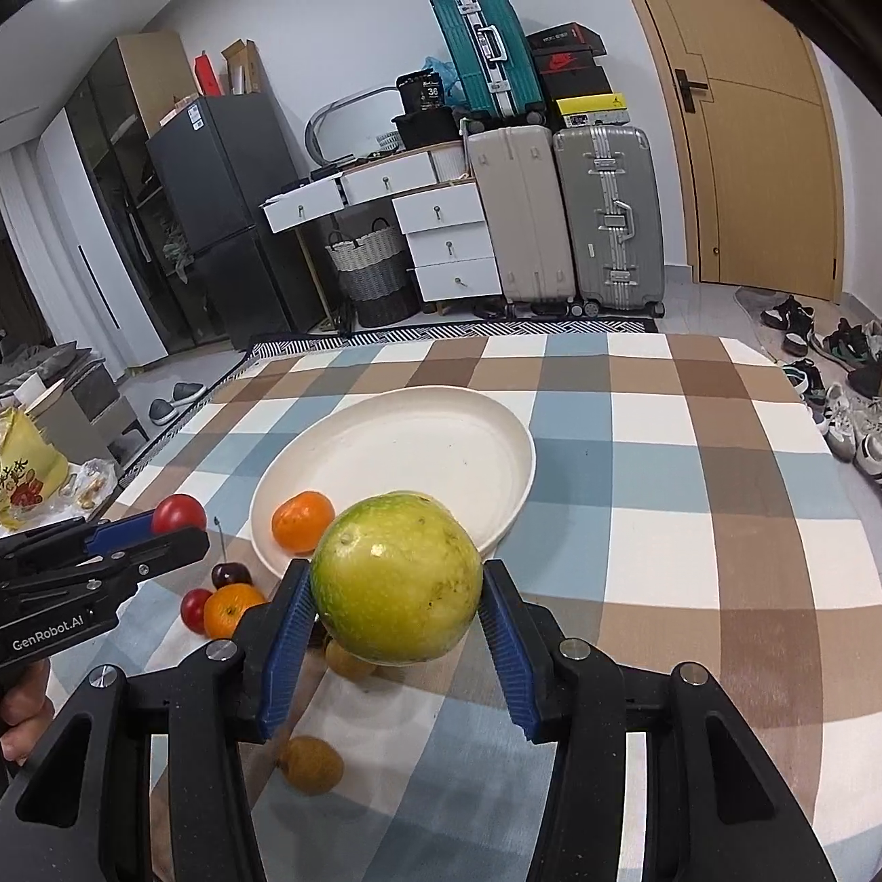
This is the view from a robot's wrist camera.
Operator: What depth does the camera see the tomato @ (178, 509) at? Use cm.
Robot: 17.5 centimetres
Operator: How far does the camera sit from the green fruit @ (397, 574)? Use cm.
Robot: 9.6 centimetres
Operator: Could you tell me the width of the green fruit @ (397, 574)? Use cm.
Robot: 4.5 centimetres
Operator: need distance the cream plate @ (446, 442) to the green fruit @ (397, 574)
Use cm.
Robot: 31.4 centimetres
